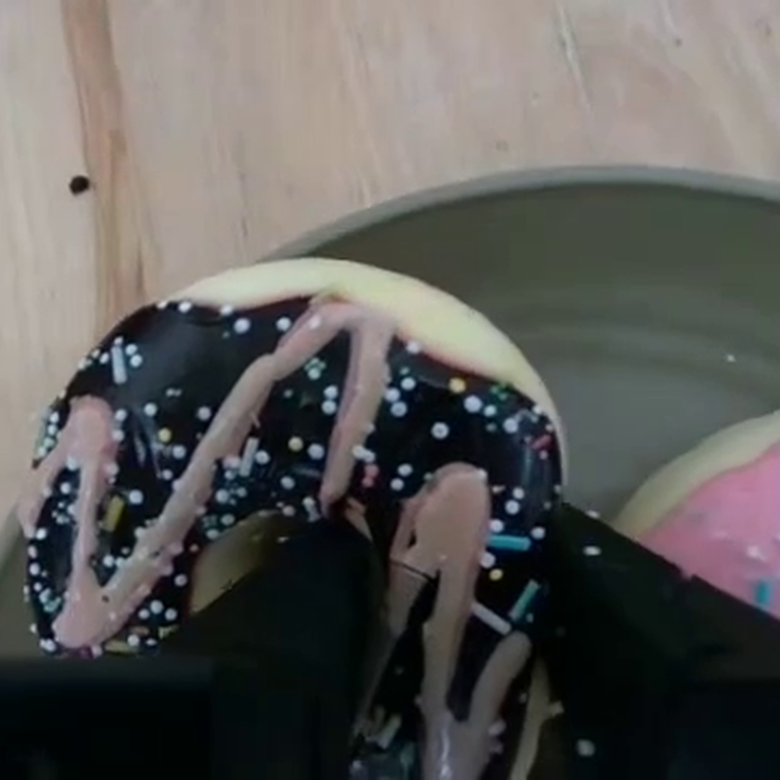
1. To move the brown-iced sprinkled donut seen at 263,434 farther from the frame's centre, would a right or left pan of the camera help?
Right.
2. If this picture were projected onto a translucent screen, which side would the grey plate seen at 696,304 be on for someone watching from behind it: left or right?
Left.
